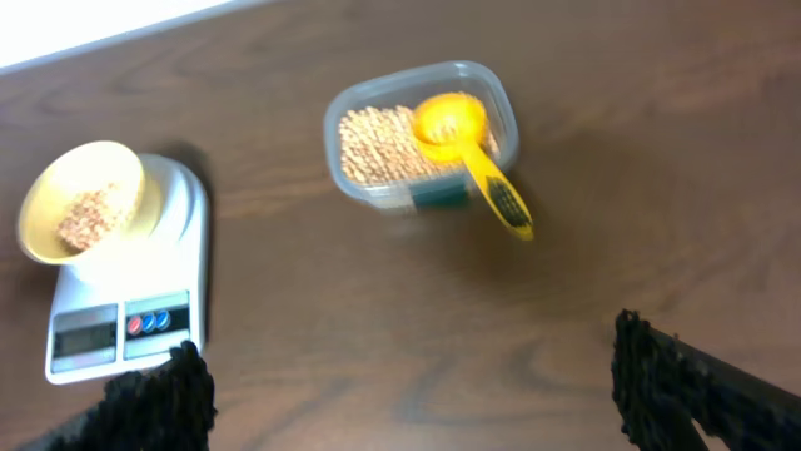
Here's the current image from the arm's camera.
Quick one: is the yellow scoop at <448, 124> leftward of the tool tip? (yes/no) no
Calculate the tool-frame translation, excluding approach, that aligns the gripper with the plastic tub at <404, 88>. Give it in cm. 0.5 right / 2.9 up
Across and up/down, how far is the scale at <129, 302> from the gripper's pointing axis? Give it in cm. 25.3 left / 15.4 down
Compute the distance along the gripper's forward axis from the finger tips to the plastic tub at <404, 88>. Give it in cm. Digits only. 32.1
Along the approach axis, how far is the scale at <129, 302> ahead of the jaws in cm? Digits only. 24.1
